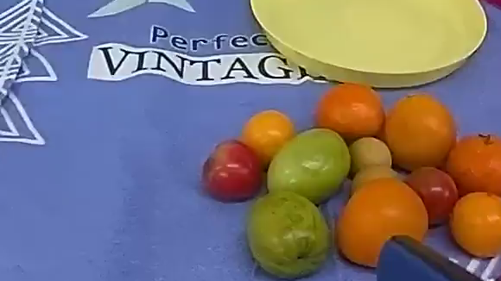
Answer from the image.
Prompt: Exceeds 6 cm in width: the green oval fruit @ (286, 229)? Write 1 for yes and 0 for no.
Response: 0

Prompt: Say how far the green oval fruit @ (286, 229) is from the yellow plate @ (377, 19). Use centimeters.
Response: Looks like 25.9 cm.

